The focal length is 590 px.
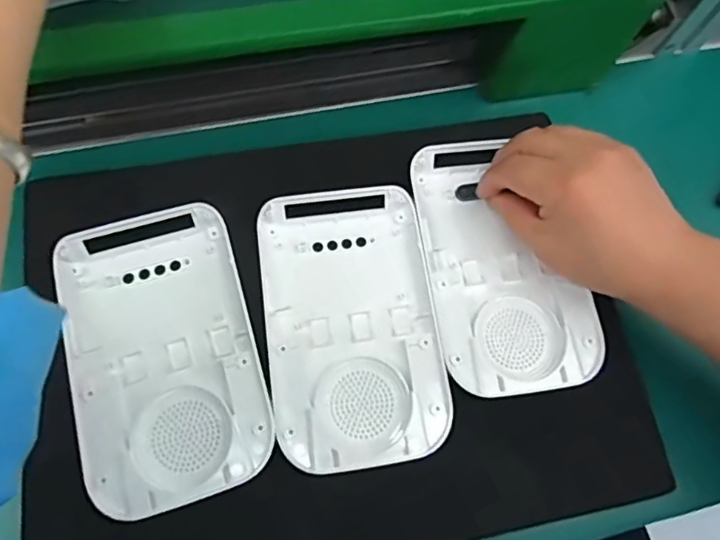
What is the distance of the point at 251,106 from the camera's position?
0.433 metres

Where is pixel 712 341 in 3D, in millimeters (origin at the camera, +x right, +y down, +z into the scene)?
(181, 36, 301)

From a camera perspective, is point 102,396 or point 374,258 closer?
point 102,396

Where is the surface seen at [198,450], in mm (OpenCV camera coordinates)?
(-85, 94, 325)

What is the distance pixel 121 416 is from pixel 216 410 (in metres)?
0.049

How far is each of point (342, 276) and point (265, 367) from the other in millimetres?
73

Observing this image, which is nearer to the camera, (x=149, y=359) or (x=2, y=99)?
(x=2, y=99)

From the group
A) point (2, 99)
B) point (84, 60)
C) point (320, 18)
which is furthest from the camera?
point (320, 18)

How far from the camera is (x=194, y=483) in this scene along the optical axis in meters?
0.316

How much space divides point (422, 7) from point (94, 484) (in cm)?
30.5

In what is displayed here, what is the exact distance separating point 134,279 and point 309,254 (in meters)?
0.103

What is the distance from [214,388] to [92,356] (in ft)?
0.224

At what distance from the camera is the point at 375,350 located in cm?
34.7

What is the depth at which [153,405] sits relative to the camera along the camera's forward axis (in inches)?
13.00

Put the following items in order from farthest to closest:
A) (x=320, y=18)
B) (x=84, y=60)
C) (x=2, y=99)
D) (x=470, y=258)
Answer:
1. (x=470, y=258)
2. (x=320, y=18)
3. (x=84, y=60)
4. (x=2, y=99)

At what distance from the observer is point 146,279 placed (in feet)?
1.159

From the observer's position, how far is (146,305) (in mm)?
348

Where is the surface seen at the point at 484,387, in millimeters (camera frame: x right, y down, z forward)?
(70, 65, 335)

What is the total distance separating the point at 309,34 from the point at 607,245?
20.5cm

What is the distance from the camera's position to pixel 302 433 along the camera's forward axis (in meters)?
0.323

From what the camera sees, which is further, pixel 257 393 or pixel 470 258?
pixel 470 258

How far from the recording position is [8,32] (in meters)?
0.208

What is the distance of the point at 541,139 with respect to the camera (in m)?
0.330
